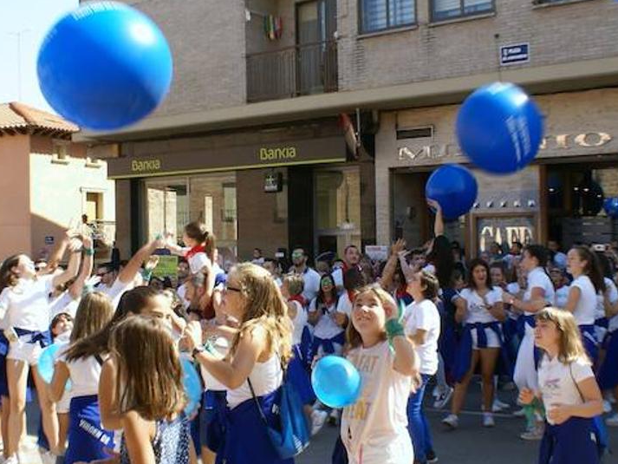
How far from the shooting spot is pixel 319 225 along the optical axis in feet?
66.8

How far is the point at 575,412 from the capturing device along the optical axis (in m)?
4.97

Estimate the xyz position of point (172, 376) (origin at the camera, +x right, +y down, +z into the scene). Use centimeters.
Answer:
(-54, 57, 363)

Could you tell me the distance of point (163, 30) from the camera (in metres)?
21.3

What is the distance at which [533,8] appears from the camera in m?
16.0

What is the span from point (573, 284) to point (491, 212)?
351 inches

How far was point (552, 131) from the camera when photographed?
16284mm

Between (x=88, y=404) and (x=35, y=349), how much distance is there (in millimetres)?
2786

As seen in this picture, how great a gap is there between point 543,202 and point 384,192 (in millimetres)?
3222

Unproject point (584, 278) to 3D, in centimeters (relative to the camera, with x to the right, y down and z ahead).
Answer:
(239, 41, 823)

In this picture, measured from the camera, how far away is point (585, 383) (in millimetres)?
4945

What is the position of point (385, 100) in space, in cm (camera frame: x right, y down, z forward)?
(143, -248, 1759)

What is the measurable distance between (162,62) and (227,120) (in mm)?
14031

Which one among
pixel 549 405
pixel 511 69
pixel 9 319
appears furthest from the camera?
pixel 511 69

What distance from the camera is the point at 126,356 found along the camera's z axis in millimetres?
3582

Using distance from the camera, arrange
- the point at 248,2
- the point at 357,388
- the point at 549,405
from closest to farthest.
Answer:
the point at 357,388
the point at 549,405
the point at 248,2

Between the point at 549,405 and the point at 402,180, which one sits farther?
the point at 402,180

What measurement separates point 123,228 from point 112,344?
20261mm

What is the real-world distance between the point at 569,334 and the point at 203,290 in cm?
338

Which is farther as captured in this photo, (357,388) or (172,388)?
(357,388)

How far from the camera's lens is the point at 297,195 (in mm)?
20085

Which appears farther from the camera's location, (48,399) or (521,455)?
(521,455)

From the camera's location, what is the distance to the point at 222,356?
5.11 metres
